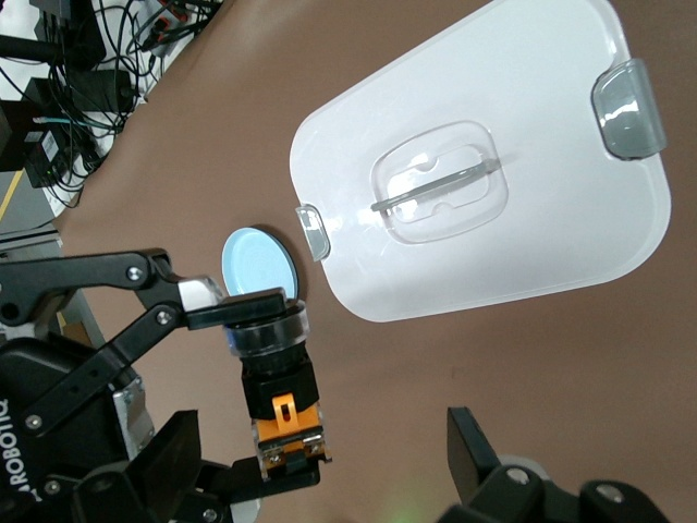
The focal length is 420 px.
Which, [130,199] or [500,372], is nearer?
[500,372]

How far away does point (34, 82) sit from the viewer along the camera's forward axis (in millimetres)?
949

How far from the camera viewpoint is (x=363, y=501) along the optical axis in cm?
78.1

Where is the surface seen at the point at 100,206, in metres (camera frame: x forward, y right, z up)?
(1.048, -0.627, 0.142)

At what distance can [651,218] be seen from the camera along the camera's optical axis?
303 millimetres

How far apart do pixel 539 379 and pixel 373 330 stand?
0.247 meters

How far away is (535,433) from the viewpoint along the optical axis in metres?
0.556

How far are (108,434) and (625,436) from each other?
0.545m

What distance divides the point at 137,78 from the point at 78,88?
0.602 feet

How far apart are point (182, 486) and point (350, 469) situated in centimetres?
71.8

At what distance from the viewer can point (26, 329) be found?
7.74 inches

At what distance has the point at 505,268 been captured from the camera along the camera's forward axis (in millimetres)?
373

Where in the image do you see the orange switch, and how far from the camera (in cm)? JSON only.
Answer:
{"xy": [278, 381], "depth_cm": 18.1}

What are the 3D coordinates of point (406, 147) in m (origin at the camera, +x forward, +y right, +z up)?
(0.394, 0.052, 0.108)

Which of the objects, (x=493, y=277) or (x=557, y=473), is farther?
(x=557, y=473)

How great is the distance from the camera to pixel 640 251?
0.313 meters

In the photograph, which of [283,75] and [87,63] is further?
[87,63]

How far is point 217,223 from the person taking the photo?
0.809 meters
